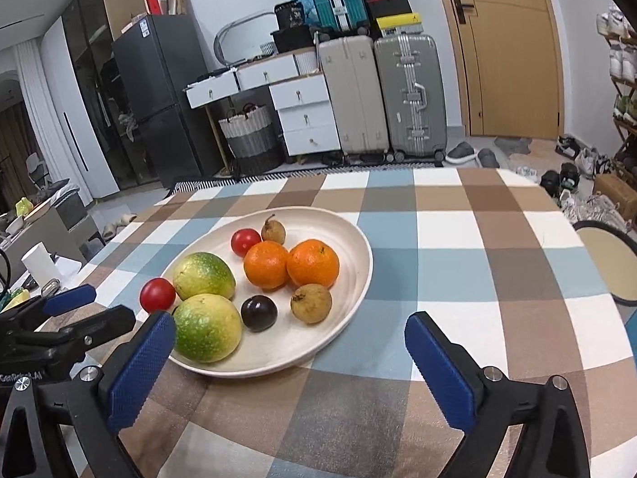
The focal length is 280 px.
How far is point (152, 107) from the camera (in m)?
1.792
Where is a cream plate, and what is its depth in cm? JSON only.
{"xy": [289, 343], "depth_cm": 18.6}
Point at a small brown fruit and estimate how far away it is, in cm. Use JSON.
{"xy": [311, 304], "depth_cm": 18.3}
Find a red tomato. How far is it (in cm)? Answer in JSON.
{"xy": [158, 293], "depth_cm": 20.5}
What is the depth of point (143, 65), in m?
1.571
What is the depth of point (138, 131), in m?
2.086
